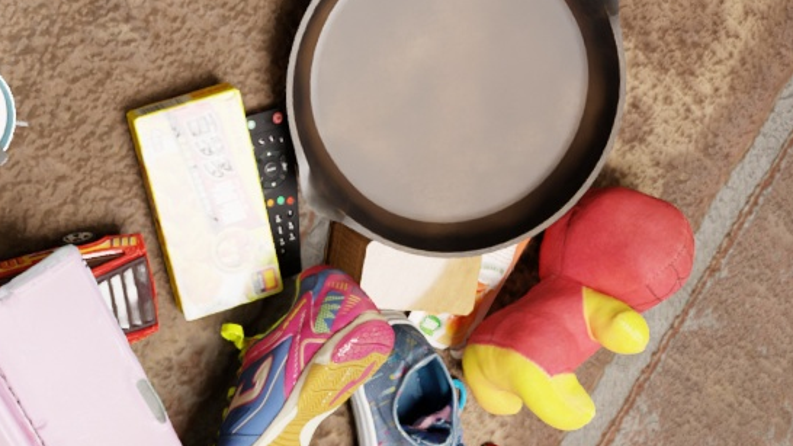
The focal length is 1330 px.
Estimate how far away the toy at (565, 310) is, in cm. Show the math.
Edges: (659, 198), (501, 415)
Actual size ≈ 20.8 cm
Apparent size = √((659 − 501)² + (415 − 198)²) = 268 px
Distance from the camera = focal length × actual size ÷ apparent size = 1330 × 20.8 ÷ 268 = 103.2 cm
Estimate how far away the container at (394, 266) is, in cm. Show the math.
Edges: (326, 258), (475, 293)
Actual size ≈ 11.4 cm
Apparent size = √((475 − 326)² + (293 − 258)²) = 153 px
Distance from the camera = focal length × actual size ÷ apparent size = 1330 × 11.4 ÷ 153 = 99.1 cm
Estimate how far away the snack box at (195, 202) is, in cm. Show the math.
Edges: (181, 96), (237, 307)
Actual size ≈ 15.2 cm
Apparent size = √((237 − 181)² + (307 − 96)²) = 218 px
Distance from the camera = focal length × actual size ÷ apparent size = 1330 × 15.2 ÷ 218 = 92.7 cm
